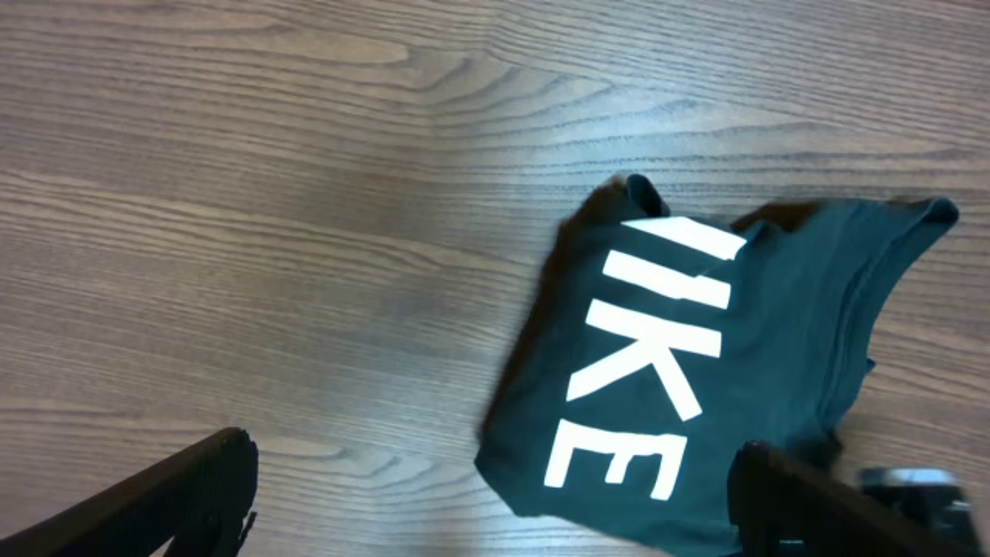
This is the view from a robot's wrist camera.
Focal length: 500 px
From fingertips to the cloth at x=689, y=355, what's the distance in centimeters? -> 23.7 cm
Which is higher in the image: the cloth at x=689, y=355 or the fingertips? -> the cloth at x=689, y=355
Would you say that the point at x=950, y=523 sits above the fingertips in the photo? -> no
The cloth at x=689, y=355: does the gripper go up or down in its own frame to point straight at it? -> down
